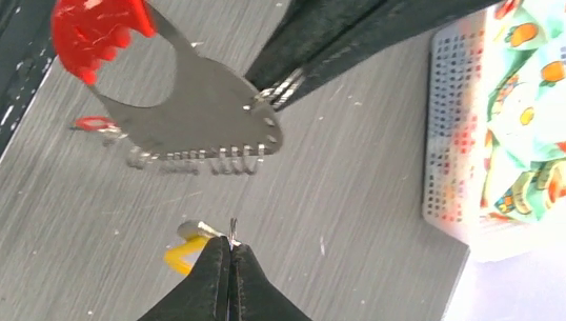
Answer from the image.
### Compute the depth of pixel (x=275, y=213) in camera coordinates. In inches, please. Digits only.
20.8

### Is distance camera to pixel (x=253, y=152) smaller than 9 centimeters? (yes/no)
No

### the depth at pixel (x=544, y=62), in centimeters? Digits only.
71.4

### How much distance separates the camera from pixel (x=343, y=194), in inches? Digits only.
23.5

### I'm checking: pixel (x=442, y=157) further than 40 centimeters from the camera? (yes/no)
Yes

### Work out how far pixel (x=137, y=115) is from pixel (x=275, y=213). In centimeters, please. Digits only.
35.7

